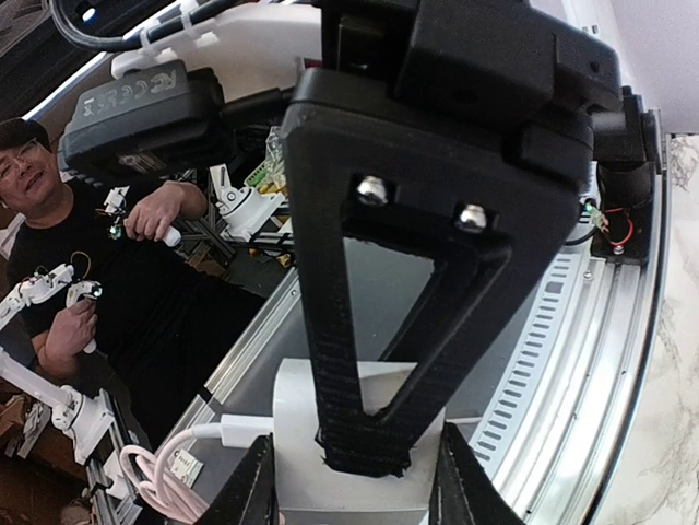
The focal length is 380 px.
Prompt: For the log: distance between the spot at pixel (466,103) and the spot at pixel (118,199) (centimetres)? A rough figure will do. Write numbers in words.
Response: eighty-four centimetres

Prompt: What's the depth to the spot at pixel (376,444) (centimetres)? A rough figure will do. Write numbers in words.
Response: eight centimetres

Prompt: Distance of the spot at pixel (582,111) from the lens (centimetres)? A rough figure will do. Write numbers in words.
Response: six centimetres

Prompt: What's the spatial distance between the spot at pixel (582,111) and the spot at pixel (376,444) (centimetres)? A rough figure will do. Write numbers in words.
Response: nine centimetres

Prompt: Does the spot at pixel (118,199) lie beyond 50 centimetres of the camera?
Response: yep

